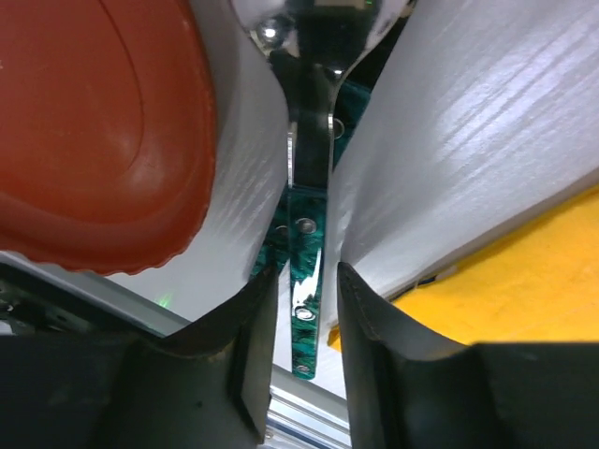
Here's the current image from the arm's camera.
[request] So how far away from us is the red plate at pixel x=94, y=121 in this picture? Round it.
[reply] 5 in.
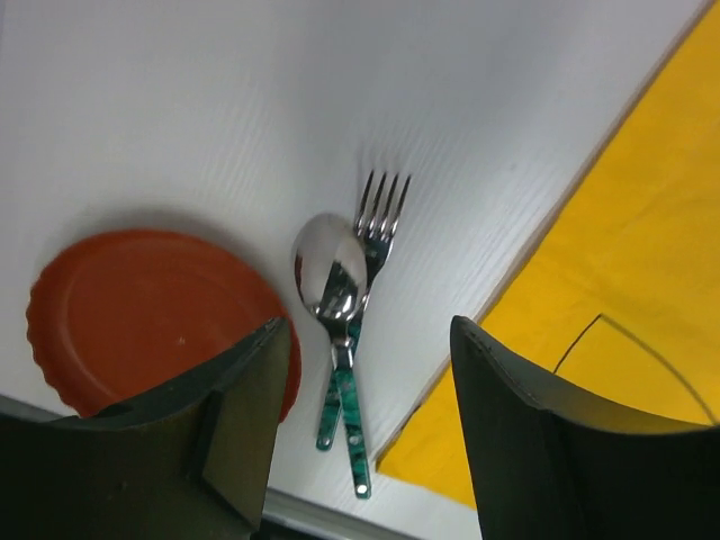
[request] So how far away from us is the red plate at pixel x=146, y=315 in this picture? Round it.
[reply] 11 in.
